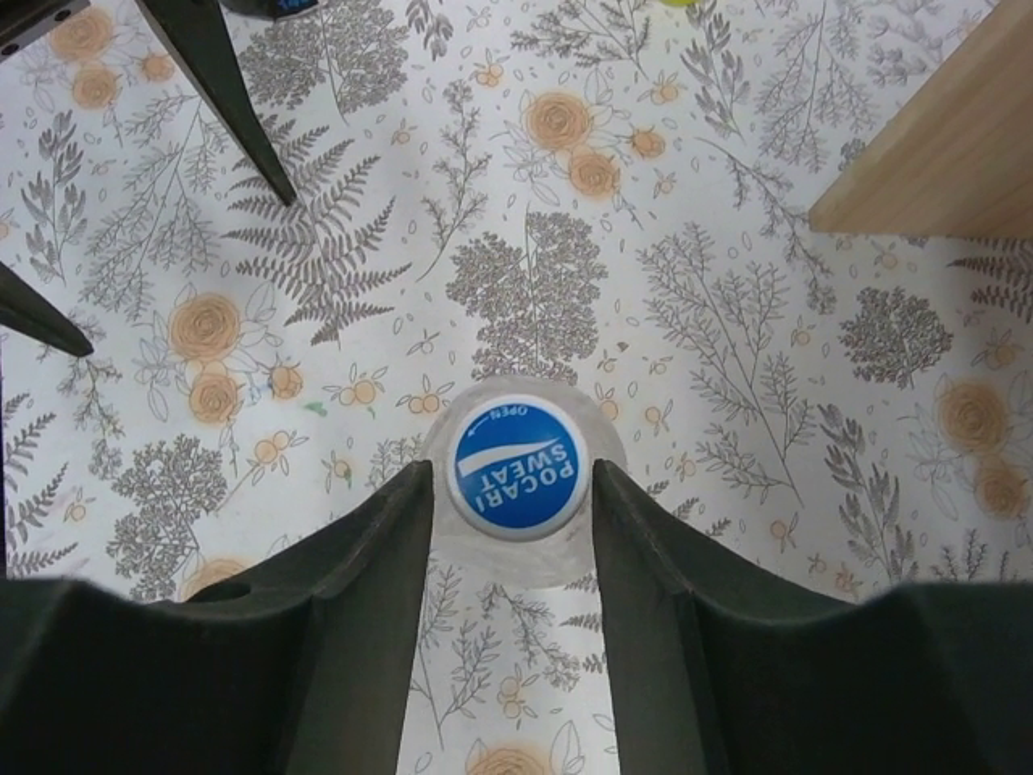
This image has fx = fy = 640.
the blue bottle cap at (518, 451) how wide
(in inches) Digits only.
1.2
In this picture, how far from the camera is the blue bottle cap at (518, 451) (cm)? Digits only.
12.7
